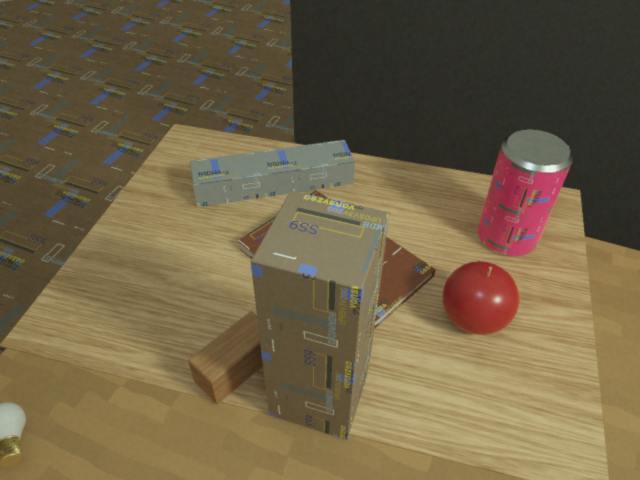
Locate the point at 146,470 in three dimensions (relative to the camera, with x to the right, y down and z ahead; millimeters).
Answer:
(-136, 181, 437)

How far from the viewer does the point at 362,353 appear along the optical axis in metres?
0.41

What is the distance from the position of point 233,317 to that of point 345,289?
244 mm

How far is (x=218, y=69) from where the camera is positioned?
208.4 centimetres

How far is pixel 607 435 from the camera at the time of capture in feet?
1.51

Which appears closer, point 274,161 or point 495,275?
point 495,275

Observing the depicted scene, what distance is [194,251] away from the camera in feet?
1.97

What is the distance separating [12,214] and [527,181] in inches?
56.64

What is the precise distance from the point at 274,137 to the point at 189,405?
4.558 feet

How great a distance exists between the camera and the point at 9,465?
42.9 centimetres

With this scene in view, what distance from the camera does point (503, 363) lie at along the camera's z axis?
0.51 meters

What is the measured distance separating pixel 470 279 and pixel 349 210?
0.606 ft

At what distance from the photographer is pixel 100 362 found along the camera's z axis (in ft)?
1.65

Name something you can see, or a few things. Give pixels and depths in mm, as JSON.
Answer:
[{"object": "block", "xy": [228, 359], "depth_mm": 461}, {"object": "can", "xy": [523, 191], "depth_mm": 532}]

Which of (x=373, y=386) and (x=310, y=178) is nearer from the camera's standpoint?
(x=373, y=386)

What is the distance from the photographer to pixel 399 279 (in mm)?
558

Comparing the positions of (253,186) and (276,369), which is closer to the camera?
(276,369)

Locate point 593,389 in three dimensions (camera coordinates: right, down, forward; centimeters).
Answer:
(23.9, 13.1, 48.7)
